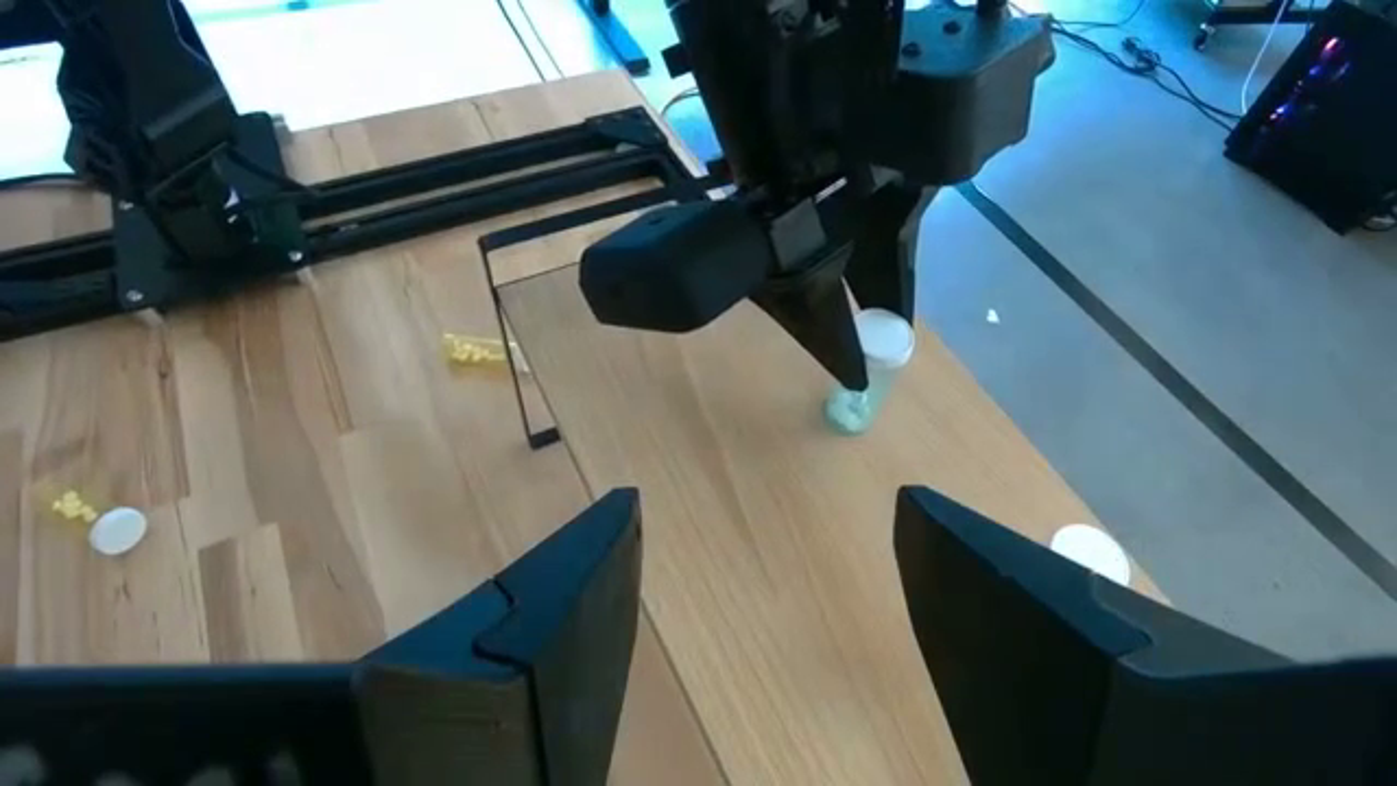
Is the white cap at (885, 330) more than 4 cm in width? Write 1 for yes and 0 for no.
0
